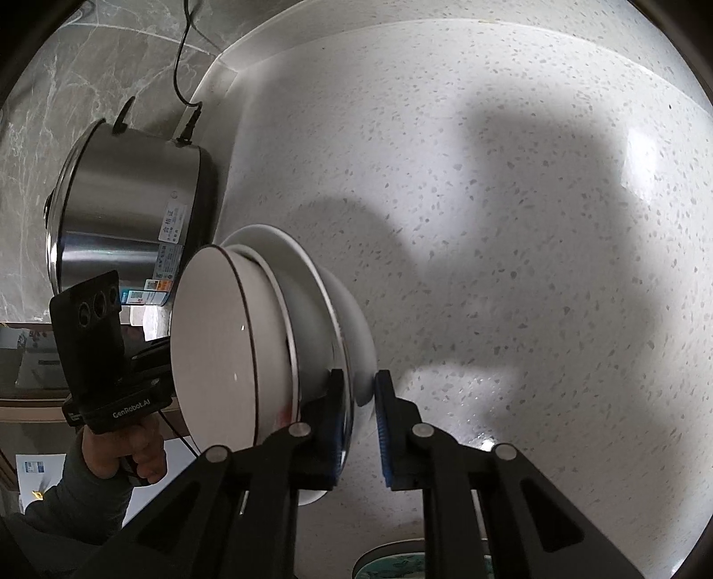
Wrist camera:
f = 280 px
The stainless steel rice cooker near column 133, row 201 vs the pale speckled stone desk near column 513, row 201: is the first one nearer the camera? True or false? false
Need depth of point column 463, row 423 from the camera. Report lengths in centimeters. ~12.3 centimeters
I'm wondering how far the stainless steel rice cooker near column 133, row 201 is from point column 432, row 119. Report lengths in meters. ~0.289 meters
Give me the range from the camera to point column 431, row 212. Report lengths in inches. ~5.3 inches
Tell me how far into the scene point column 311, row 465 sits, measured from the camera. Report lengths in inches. ~2.6 inches
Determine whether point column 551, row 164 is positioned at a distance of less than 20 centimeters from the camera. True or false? true
